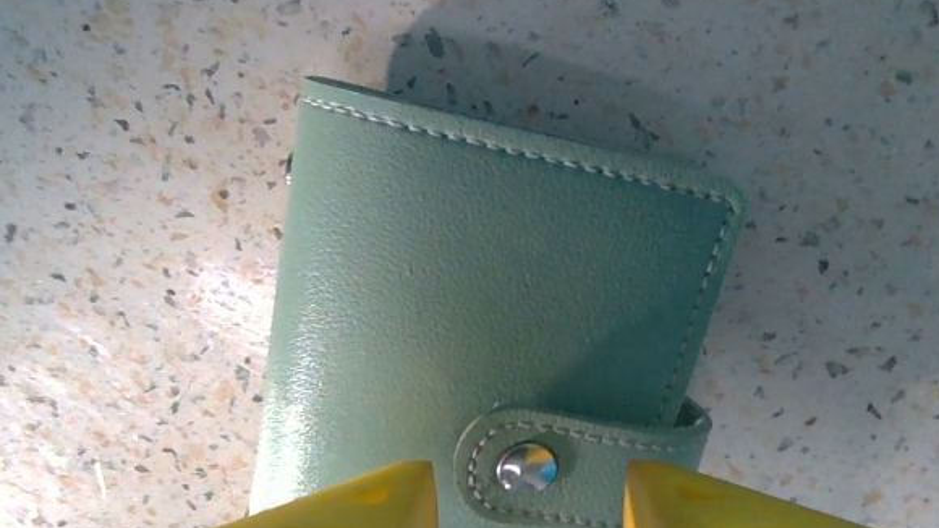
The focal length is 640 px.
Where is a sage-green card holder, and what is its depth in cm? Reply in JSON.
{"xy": [497, 290], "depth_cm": 10.0}
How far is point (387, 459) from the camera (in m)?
0.107
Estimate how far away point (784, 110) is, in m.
0.111
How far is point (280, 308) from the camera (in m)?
0.107
